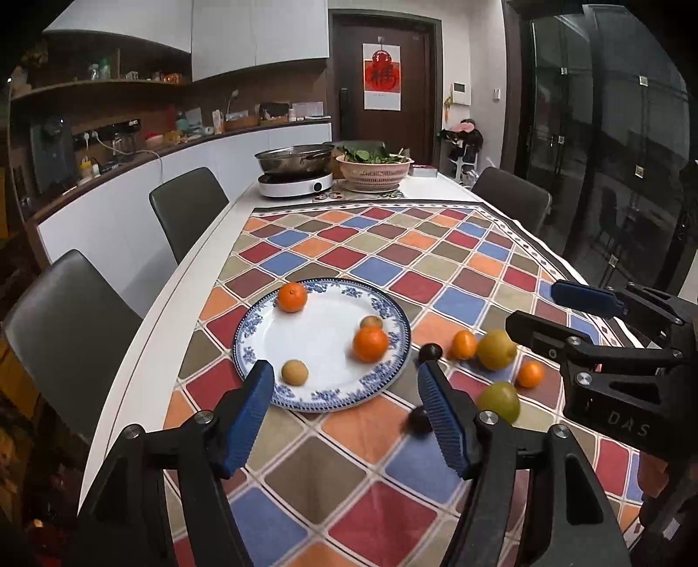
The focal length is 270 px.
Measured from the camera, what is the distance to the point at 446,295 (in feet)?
1.292

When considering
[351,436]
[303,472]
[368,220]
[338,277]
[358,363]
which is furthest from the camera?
[368,220]

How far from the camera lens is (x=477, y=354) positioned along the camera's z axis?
0.972 ft

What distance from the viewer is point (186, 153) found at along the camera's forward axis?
3.951 ft

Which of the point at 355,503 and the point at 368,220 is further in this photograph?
the point at 368,220

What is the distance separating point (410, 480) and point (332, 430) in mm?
89

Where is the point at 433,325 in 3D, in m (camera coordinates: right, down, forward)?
(0.117, 0.038, 0.343)

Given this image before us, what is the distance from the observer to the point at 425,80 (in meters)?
1.762

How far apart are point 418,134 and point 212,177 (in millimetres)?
1995

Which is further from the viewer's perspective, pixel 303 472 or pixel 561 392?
pixel 561 392

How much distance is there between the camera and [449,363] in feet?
0.958

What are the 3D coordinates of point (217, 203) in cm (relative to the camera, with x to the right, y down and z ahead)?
(-49.1, -35.8, 90.1)

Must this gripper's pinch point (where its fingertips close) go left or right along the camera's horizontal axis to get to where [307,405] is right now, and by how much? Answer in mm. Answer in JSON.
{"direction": "left", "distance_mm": 37}

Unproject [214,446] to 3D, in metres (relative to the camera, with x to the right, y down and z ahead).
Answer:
(-0.040, 0.046, 0.066)

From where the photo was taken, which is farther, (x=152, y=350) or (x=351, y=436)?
(x=152, y=350)

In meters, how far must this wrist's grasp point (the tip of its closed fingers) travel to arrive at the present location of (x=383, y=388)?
0.143

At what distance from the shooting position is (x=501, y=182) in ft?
2.575

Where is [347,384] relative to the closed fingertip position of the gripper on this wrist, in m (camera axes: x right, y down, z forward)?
(0.002, 0.057, 0.138)

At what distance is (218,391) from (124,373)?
0.556 feet

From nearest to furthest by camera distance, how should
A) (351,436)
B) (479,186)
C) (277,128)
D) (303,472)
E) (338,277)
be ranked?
(303,472)
(351,436)
(338,277)
(479,186)
(277,128)

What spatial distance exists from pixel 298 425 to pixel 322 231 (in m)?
0.438

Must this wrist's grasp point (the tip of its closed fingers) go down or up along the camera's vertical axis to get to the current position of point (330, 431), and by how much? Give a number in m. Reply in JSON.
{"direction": "down", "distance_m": 0.094}

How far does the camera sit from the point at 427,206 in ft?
2.373

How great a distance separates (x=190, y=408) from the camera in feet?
0.806

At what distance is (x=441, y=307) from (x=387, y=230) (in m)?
0.271

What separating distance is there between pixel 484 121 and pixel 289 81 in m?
1.598

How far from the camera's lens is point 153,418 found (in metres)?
0.229
